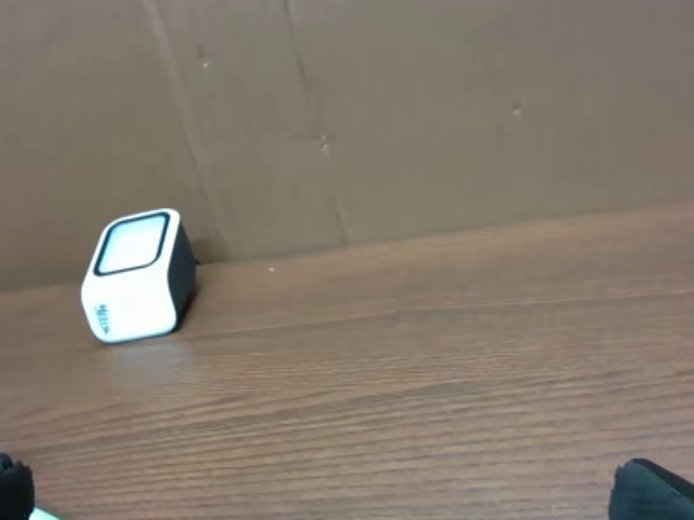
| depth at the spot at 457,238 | 61.7 cm. |
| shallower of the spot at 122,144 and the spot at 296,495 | The spot at 296,495. |
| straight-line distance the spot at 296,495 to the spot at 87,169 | 50.9 cm. |
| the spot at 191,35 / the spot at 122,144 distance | 15.5 cm. |
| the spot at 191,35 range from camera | 59.2 cm. |
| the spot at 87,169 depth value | 69.0 cm. |
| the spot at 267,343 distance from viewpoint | 50.7 cm. |
